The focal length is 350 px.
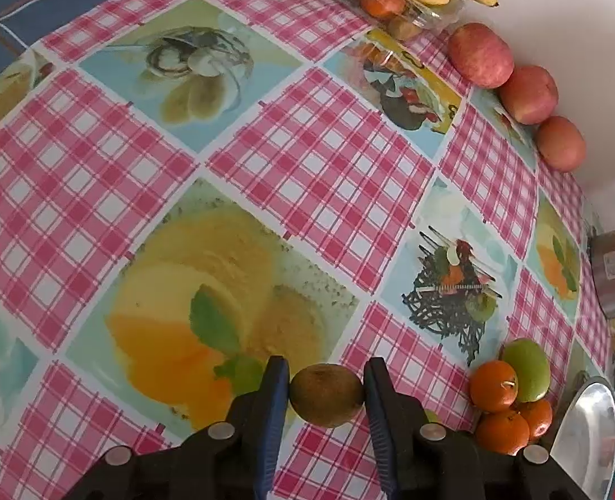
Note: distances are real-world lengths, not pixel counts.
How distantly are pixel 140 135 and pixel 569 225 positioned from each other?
18.10 inches

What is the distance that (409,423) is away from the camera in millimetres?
77

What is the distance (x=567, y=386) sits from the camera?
0.267m

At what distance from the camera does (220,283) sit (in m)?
0.169

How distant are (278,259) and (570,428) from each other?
362mm

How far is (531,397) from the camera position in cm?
20.0

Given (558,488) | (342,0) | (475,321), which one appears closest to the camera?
(558,488)

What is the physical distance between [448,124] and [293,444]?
281 millimetres

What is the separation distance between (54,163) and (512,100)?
445 millimetres

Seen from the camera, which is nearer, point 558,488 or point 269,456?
point 558,488

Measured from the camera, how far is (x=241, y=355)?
0.533 feet

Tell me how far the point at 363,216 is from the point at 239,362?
0.381ft

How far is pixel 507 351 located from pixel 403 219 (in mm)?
128

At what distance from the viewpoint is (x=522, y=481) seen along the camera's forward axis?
0.050m

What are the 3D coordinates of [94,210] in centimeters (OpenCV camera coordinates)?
(-10.9, -2.2, 15.2)

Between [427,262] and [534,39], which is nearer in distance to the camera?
[427,262]

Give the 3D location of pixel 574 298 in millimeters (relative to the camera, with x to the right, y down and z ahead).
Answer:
(303, 49, 304)

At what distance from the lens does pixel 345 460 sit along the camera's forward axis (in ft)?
0.541

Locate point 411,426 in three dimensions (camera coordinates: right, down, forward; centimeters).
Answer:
(2.6, 4.5, 7.6)

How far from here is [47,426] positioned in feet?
0.369

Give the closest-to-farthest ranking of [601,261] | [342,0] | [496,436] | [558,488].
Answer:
[558,488]
[496,436]
[342,0]
[601,261]

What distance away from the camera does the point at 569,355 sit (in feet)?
0.917

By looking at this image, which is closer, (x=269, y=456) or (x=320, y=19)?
(x=269, y=456)
